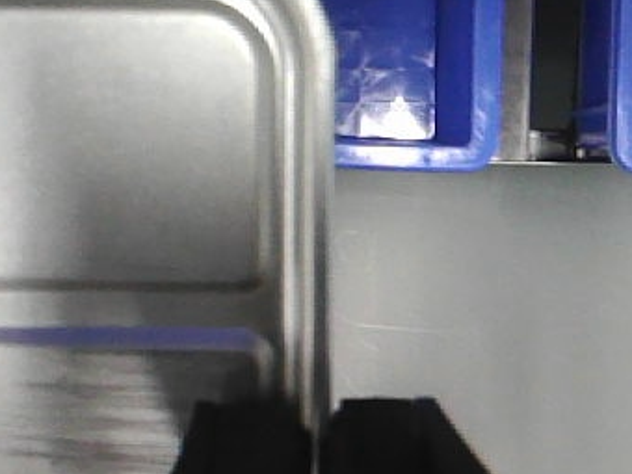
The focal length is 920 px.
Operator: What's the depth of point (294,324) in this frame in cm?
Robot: 12.7 cm
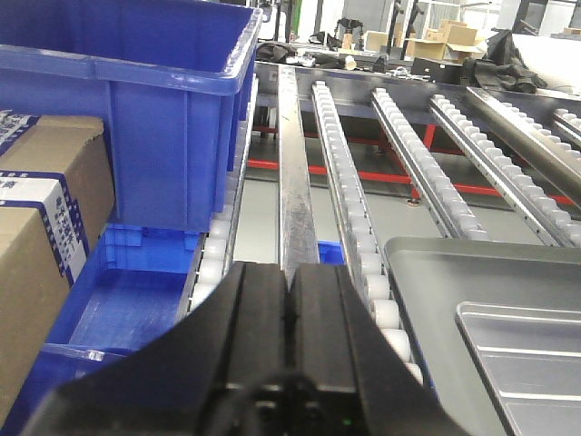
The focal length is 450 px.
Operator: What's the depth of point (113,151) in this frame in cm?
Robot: 41.2 cm
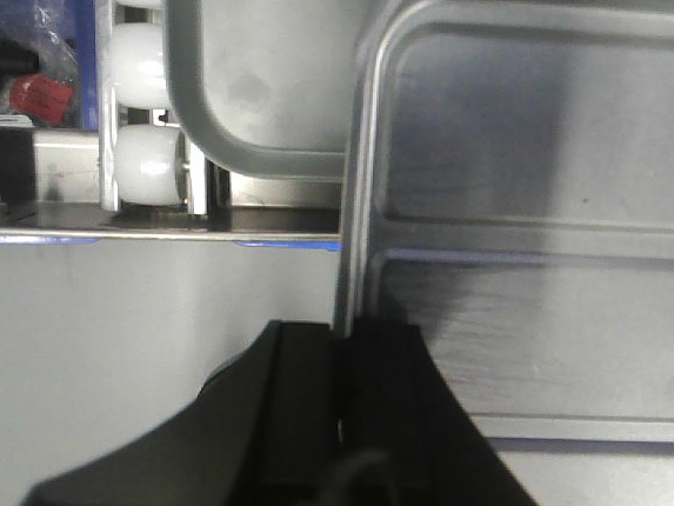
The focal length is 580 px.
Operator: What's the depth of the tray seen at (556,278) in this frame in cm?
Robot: 13.5 cm
